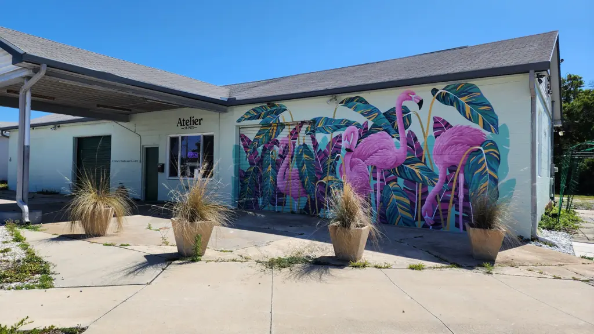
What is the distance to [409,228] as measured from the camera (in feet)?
29.2

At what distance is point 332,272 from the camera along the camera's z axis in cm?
527

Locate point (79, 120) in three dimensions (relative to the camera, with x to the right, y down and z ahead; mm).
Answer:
(-9860, -2119, 16422)

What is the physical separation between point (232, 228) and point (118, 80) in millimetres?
4632

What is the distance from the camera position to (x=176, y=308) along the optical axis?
12.8 feet

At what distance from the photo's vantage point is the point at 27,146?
8.56 m

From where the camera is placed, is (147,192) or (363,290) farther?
(147,192)

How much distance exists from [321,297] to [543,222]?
838cm

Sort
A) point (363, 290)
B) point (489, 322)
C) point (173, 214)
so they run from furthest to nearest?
point (173, 214), point (363, 290), point (489, 322)

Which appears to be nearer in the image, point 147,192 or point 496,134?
point 496,134

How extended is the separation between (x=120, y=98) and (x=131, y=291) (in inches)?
369

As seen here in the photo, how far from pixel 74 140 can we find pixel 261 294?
1681 cm

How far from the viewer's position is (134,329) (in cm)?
339

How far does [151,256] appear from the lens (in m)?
5.88

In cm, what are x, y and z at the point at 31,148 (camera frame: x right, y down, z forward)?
(-1413, -100, 1927)

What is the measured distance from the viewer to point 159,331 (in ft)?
11.0

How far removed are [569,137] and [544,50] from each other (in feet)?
74.4

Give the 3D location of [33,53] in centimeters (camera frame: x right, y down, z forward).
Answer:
(-558, -240, 767)

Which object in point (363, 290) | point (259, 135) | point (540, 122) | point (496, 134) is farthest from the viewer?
point (259, 135)

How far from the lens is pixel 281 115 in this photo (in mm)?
11266

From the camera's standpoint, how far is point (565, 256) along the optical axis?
6.51 metres

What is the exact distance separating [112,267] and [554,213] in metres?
12.5

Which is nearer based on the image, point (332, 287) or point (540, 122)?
point (332, 287)
